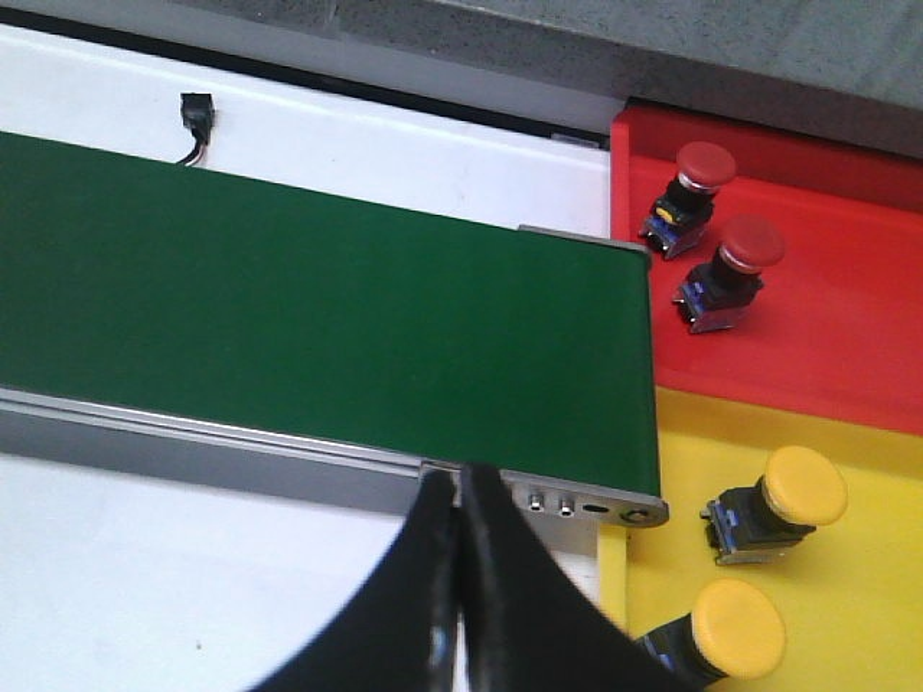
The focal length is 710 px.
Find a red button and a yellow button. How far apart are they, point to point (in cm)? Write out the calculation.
Red button: at (703, 162), depth ≈ 44.5 cm
Yellow button: at (739, 627), depth ≈ 28.1 cm
Offset in the image plane ≈ 22.5 cm
Depth offset = 44.5 - 28.1 = 16.4 cm
Total distance = √(offset in the image plane² + depth offset²) = √(22.5² + 16.4²) = 27.8 cm
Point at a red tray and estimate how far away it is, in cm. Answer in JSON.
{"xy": [828, 342], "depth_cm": 47.1}
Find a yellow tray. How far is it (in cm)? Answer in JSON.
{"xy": [847, 590], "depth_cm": 37.3}
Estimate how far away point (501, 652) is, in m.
0.066
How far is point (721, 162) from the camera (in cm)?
44.6
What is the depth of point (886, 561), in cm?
38.6
